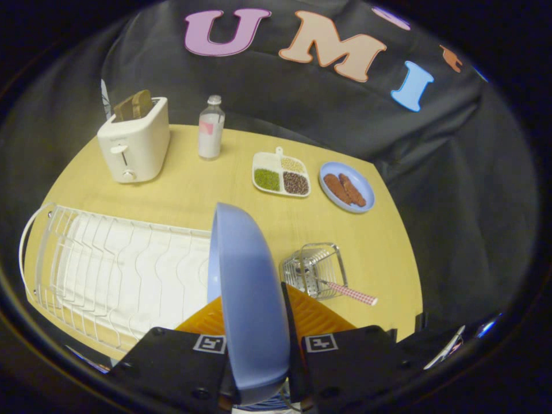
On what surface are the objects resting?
The objects are resting on a light yellowish tabletop with a rounded edge.

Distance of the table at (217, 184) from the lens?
43.3cm

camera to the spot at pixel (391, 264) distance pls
44.9cm

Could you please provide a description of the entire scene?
A gripper holds a light blue dish above a pale wooden-looking table, seen through a wide-angle lens. On the table are a white toaster with bread, a bottle, a divided dish with green and dark contents, a plate of brown food, a small metal basket and a white wire rack. Black fabric hangs behind the table, with colorful letters attached to it.

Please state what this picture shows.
The picture shows a gripper holding a light blue dish over a table set with a toaster, a wire rack and several food-related items.

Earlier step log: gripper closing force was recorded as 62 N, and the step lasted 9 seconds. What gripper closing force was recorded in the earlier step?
The recorded gripper closing force was 62 N.

